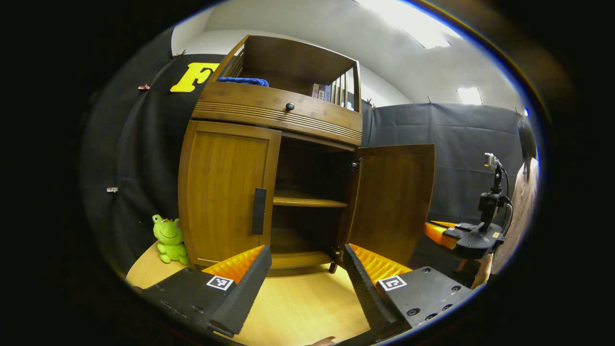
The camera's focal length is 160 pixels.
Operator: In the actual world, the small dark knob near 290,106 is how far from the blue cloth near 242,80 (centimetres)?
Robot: 22.5cm
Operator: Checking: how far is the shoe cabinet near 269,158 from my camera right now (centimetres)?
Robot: 41.9cm
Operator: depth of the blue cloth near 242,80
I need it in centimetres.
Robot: 40.8cm
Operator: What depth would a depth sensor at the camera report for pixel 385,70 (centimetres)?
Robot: 155.7cm
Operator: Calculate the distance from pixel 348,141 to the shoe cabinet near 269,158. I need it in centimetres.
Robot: 27.1cm
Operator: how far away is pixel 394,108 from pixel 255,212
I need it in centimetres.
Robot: 145.8cm
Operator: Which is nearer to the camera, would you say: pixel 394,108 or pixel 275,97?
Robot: pixel 275,97
